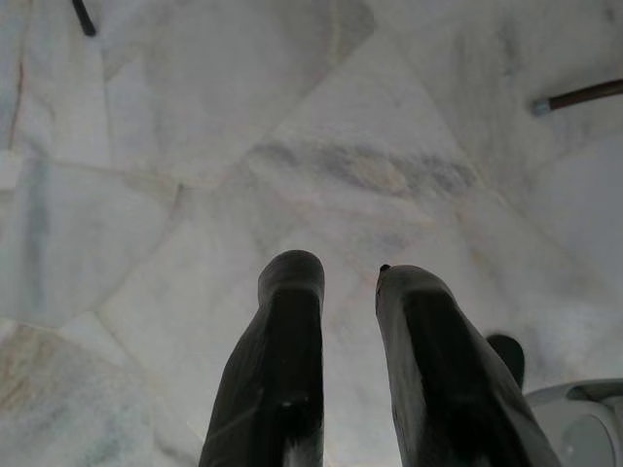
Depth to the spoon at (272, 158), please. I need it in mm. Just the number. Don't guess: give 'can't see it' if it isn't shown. can't see it
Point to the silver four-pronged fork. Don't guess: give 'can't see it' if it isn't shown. can't see it
